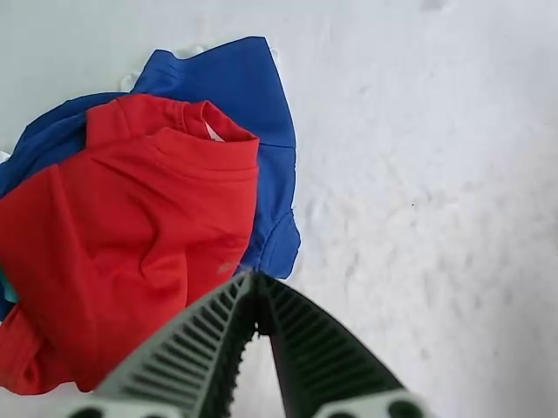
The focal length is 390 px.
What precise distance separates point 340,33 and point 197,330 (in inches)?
11.93

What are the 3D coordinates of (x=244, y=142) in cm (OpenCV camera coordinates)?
(-2.4, -4.5, 26.5)

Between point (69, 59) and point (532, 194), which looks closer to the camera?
point (532, 194)

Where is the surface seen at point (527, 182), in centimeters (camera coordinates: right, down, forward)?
(18.8, -2.1, 30.0)

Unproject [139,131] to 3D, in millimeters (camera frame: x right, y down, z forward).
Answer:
(-94, -53, 264)

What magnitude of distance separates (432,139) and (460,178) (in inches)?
1.45

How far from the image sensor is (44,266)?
0.781ft

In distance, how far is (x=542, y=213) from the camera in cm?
29.5

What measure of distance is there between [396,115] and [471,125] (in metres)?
0.058

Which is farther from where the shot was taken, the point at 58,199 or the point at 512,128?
the point at 512,128

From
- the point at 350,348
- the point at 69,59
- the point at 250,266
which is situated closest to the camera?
the point at 350,348

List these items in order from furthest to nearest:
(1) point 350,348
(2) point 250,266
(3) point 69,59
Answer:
(3) point 69,59 > (2) point 250,266 > (1) point 350,348

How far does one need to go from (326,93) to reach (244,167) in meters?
0.111

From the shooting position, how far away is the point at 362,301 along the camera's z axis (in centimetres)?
30.0

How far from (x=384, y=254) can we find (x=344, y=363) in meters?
0.225

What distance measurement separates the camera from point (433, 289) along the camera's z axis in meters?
0.296

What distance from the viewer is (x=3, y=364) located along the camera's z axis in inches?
10.94

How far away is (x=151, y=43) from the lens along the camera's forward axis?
349 millimetres

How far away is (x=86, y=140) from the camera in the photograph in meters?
0.258

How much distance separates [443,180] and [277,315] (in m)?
0.242

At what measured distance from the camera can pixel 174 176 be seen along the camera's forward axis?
0.826 feet

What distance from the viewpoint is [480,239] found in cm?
29.7

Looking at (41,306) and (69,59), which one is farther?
(69,59)
